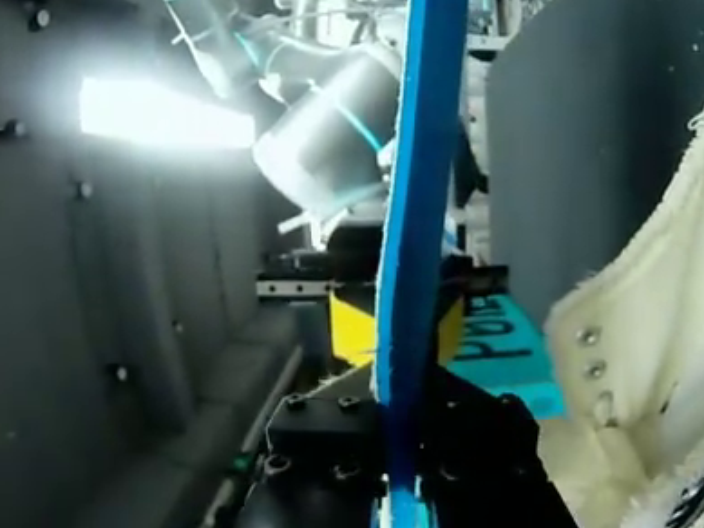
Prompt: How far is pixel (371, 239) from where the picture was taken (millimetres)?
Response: Close to 212 mm.

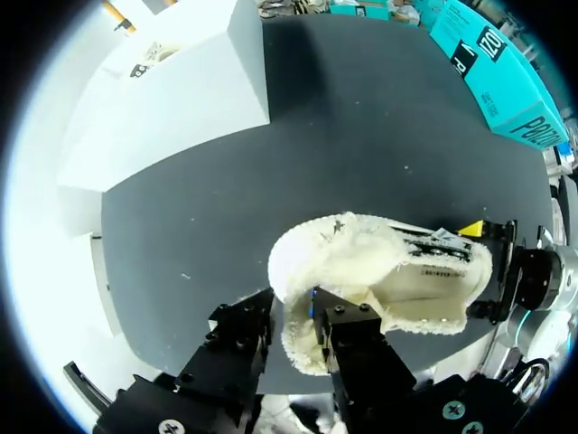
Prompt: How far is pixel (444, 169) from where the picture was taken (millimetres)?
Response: Close to 190 mm.

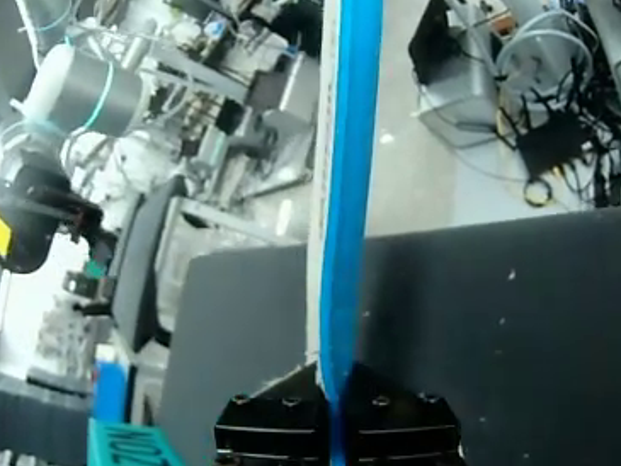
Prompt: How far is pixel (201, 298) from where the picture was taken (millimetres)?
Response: Close to 623 mm.

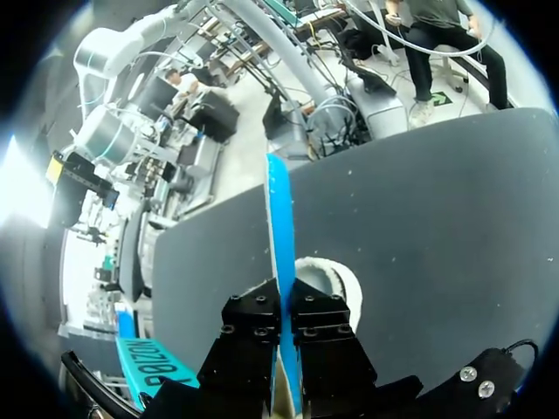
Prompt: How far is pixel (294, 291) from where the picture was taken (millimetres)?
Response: Close to 90 mm.

